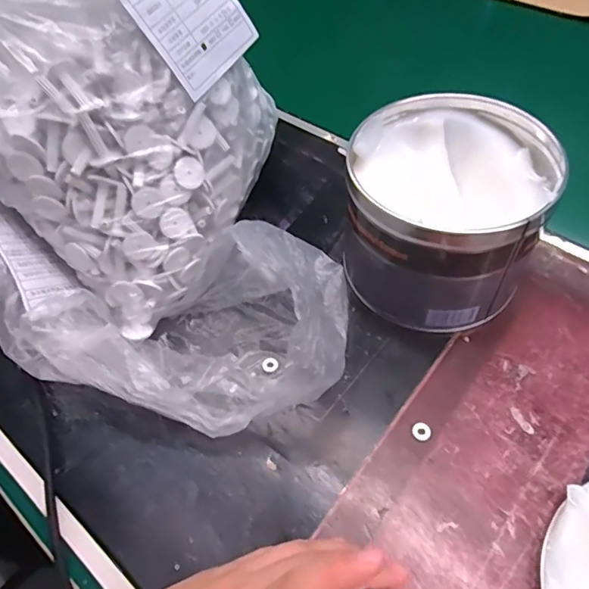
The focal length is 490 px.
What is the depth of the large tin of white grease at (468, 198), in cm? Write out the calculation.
Edges: (452, 92), (452, 333)
Physical size ≈ 16.4 cm
Apparent size = 333 − 92 = 241 px
Distance from the camera = focal length × physical size / apparent size = 490 × 16.4 / 241 = 33.3 cm
